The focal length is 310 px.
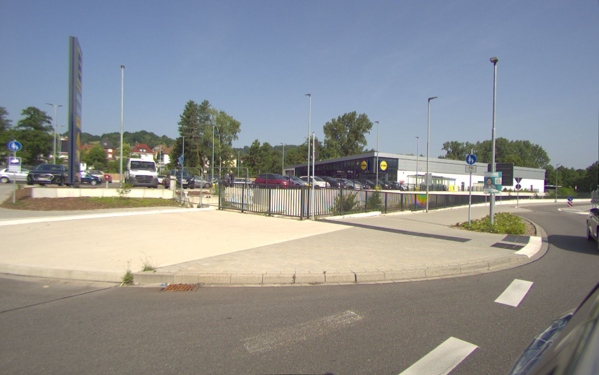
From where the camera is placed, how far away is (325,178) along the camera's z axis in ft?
91.8

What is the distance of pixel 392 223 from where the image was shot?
1211 cm

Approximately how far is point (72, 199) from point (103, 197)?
133 cm

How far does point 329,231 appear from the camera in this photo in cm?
937

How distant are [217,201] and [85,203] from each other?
6.60m

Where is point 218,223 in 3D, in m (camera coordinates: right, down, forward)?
(-2.56, 1.27, 10.30)

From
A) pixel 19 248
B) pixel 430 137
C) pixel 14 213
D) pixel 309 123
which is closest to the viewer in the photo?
pixel 19 248

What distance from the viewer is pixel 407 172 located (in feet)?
208

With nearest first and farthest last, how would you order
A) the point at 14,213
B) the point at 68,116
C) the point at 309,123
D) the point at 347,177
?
the point at 14,213 → the point at 68,116 → the point at 309,123 → the point at 347,177

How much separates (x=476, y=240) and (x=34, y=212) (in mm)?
15589

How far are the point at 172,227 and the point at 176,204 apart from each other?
8436 millimetres

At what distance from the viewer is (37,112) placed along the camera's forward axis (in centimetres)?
7758

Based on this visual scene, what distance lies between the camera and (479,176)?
75766 millimetres

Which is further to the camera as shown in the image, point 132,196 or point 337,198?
point 337,198

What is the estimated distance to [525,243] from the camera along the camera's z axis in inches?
323

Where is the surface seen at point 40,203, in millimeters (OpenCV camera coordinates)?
(-11364, 854, 13798)

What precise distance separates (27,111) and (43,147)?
31.0 feet

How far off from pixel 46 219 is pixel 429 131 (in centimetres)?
2200

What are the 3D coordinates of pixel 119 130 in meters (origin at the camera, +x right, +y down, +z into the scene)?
(-11.66, -3.38, 20.55)

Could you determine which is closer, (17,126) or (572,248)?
(572,248)

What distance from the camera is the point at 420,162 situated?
6465 cm

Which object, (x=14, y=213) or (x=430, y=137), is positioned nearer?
(x=14, y=213)

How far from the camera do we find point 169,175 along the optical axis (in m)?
18.3
